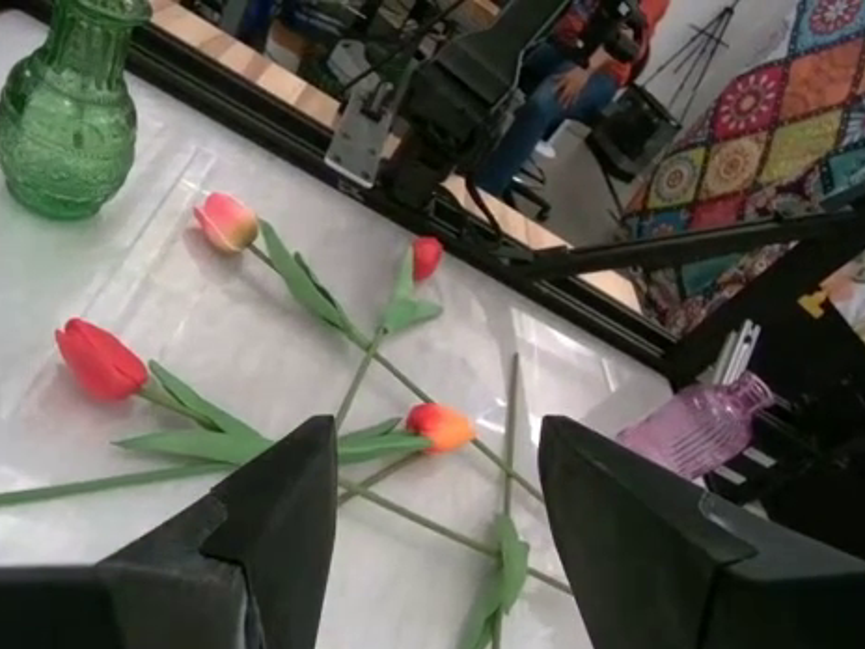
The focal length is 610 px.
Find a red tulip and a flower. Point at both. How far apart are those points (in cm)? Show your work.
Red tulip: at (439, 422), depth ≈ 38.7 cm
Flower: at (107, 366), depth ≈ 29.1 cm
Offset in the image plane ≈ 17.3 cm
Depth offset = 38.7 - 29.1 = 9.6 cm
Total distance = sqrt(offset in the image plane^2 + depth offset^2) = sqrt(17.3^2 + 9.6^2) = 19.8 cm
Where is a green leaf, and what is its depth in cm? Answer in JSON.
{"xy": [222, 422], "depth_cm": 32.4}
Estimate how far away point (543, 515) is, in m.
0.422
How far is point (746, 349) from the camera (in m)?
0.606
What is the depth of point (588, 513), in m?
0.085
